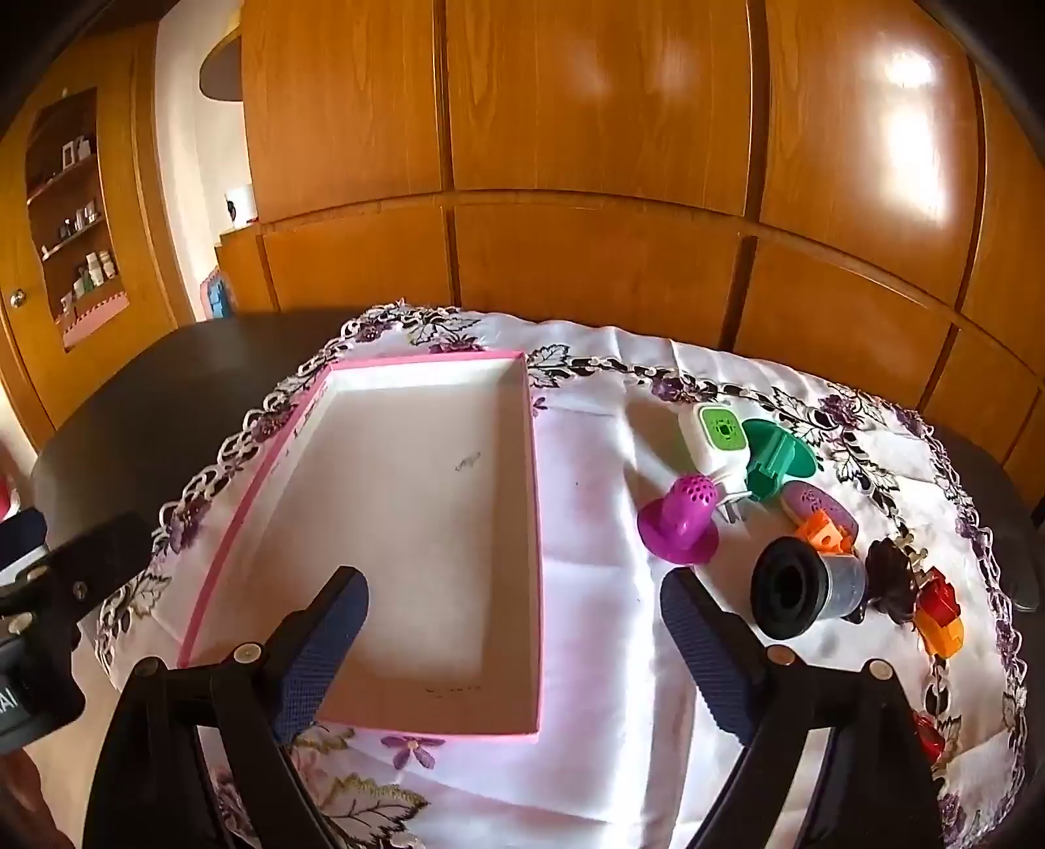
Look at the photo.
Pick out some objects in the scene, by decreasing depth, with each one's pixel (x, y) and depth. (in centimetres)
1. white pink box: [416, 475], 27.9 cm
2. green plastic toy: [776, 453], 25.6 cm
3. green white plug-in device: [716, 441], 25.4 cm
4. purple oval object: [799, 499], 23.6 cm
5. purple plastic toy: [678, 528], 22.3 cm
6. orange plastic clip: [818, 529], 19.9 cm

